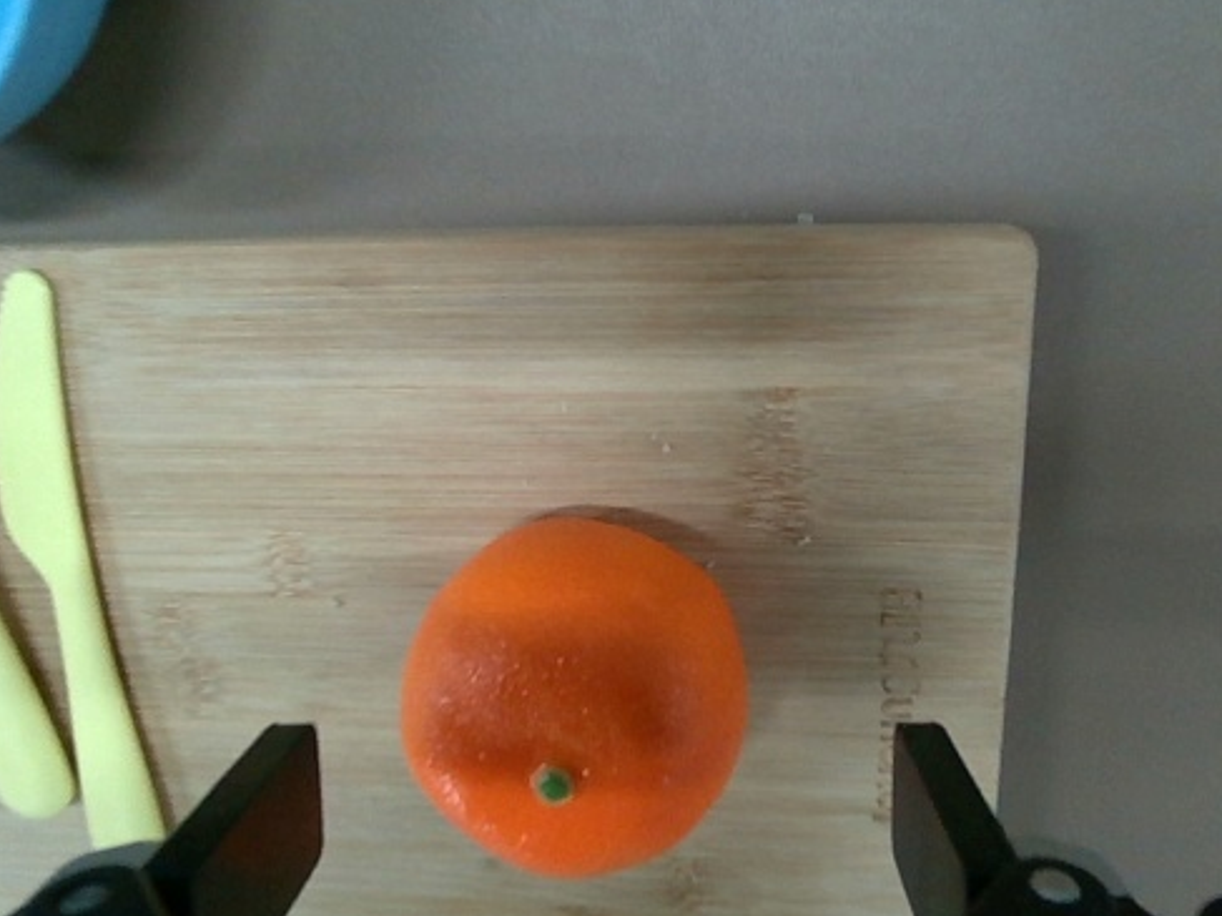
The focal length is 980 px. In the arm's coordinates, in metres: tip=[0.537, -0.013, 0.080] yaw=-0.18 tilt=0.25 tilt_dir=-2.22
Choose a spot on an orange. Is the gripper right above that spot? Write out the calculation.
Orange: pixel (575, 666)
Where the gripper would land: (631, 659)
Gap right in the image ~ -0.011 m
Gap up in the image ~ -0.001 m
Image right, in the arm's axes = (cos(yaw), sin(yaw)) = (cos(-0.18), sin(-0.18)) = (0.984, -0.179)
Image up, in the arm's axes = (-sin(yaw), cos(yaw)) = (0.179, 0.984)
Move = gap right * image right + gap up * image up = -0.011 * (0.984, -0.179) + (-0.001) * (0.179, 0.984) = (-0.011, 0.001) m
Goal = tip + move = (0.537, -0.013) + (-0.011, 0.001) = (0.526, -0.012) m
Distance to move = sqrt((-0.011)**2 + 0.001**2) = 0.011 m
Lined up (within 0.02 m)? 0.011 < 0.02, so yes
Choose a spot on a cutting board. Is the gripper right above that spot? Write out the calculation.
Cutting board: pixel (314, 422)
Where the gripper would land: (631, 659)
Gap right in the image ~ -0.083 m
Gap up in the image ~ 0.030 m
Image right, in the arm's axes = (cos(yaw), sin(yaw)) = (cos(-0.18), sin(-0.18)) = (0.984, -0.179)
Image up, in the arm's axes = (-sin(yaw), cos(yaw)) = (0.179, 0.984)
Move = gap right * image right + gap up * image up = -0.083 * (0.984, -0.179) + 0.030 * (0.179, 0.984) = (-0.076, 0.044) m
Goal = tip + move = (0.537, -0.013) + (-0.076, 0.044) = (0.461, 0.031) m
Distance to move = sqrt((-0.076)**2 + 0.044**2) = 0.088 m
Lined up (within 0.02 m)? 0.088 >= 0.02, so no
